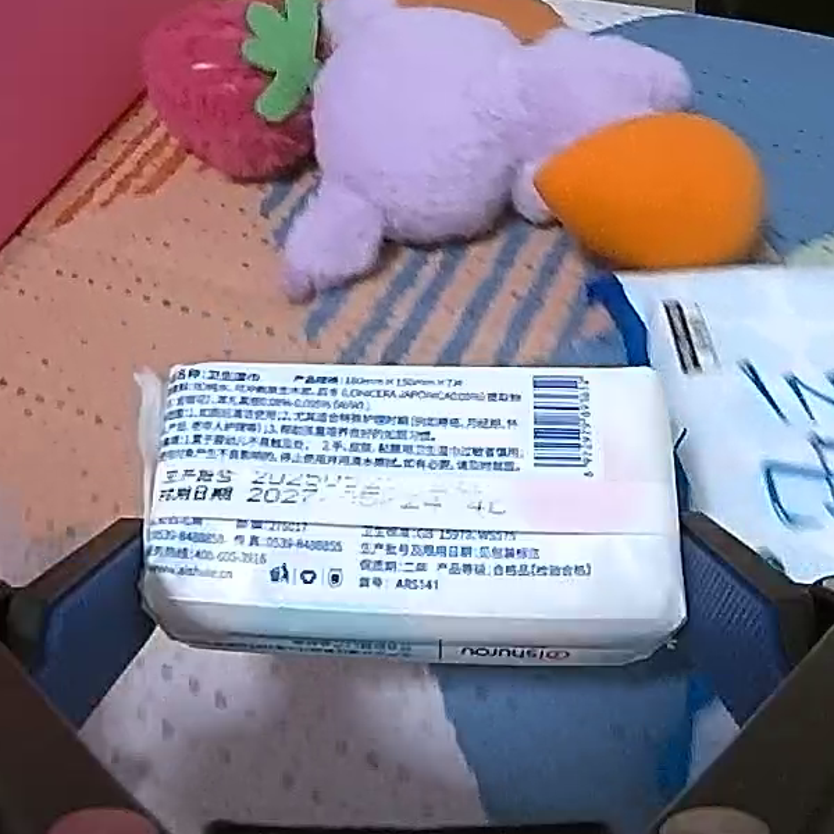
Which direction, right or left, gets the fluffy lilac plush toy over to the smooth orange egg-shaped soft ball? Right
Robot gripper fingers open to 6 cm: is the smooth orange egg-shaped soft ball too wide to fit between them? Answer yes or no. No
